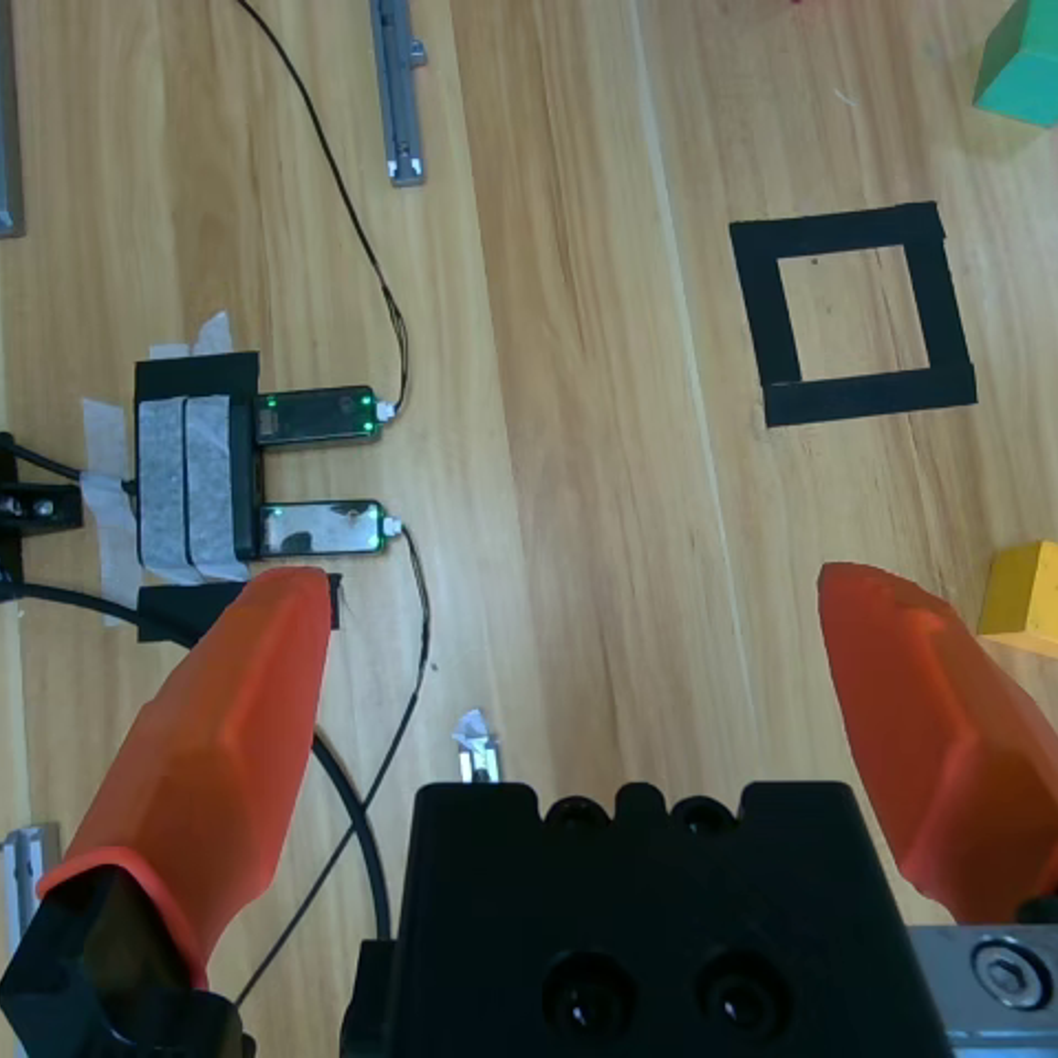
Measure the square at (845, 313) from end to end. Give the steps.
True span ≈ 10.1 cm
Opposite edges: (750, 326), (956, 300)
Span in the image = √((956 - 750)² + (326 - 300)²) = 208 px
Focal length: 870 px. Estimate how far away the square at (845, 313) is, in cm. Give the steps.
Distance from the camera = focal length × true span / span in the image = 870 × 10.1 / 208 = 42.2 cm
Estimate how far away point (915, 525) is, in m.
0.395
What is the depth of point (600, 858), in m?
0.074
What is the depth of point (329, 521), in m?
0.377
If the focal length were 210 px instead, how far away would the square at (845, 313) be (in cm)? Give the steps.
Distance from the camera = focal length × true span / span in the image = 210 × 10.1 / 208 = 10.2 cm
